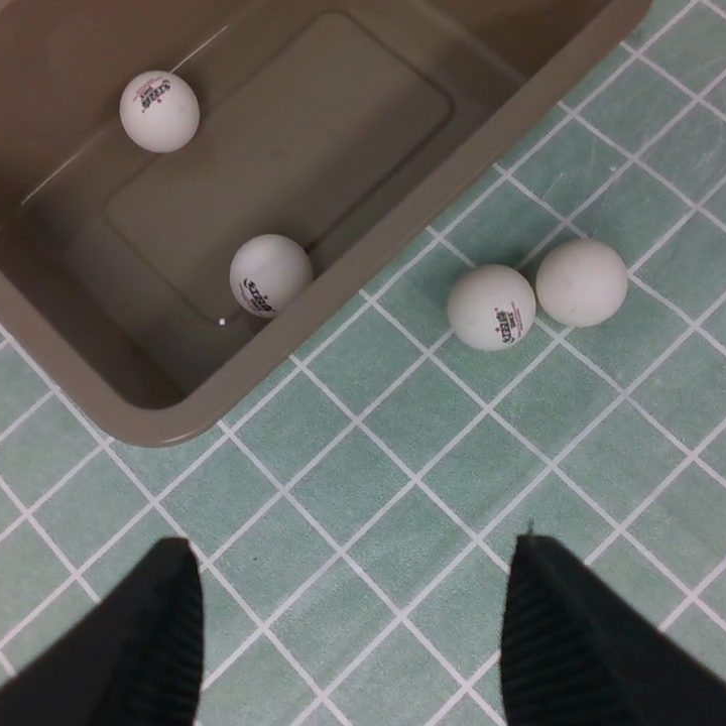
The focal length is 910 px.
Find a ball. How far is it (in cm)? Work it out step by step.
Pixel: (490, 300)
Endpoints: (460, 339), (523, 276)
Span in pixels = sqrt((523 - 460)^2 + (339 - 276)^2) = 89 px
True span: about 4.0 cm
Distance = focal length * true span / span in pixels = 910 * 4.0 / 89 = 40.9 cm
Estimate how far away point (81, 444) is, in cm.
44.6
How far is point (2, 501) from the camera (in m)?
0.441
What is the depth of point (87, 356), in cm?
36.7
